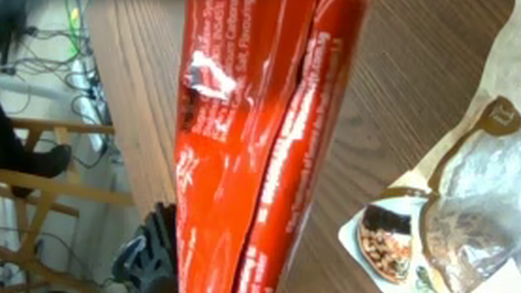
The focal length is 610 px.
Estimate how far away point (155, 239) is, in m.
0.542
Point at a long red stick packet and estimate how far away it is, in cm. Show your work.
Location: (273, 27)
Endpoints: (184, 36), (344, 84)
Size in the image = √((344 − 184)² + (84 − 36)²) = 167 px
True size ≈ 2.0 cm
Depth = focal length × true size / size in the image = 610 × 2.0 / 167 = 7.3 cm
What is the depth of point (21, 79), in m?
3.490
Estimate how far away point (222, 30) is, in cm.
7.1
